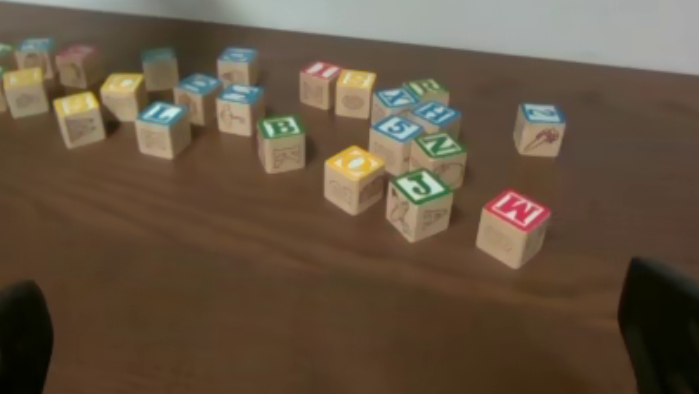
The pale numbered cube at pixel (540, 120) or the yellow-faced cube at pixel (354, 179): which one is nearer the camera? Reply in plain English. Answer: It looks like the yellow-faced cube is nearer.
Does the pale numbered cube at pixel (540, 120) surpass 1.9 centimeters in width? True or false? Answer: True
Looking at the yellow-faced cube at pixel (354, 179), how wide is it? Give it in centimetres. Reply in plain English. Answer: My estimate is 4.0 centimeters.
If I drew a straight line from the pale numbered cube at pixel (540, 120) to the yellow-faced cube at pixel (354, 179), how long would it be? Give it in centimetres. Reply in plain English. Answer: It's about 16.2 centimeters.
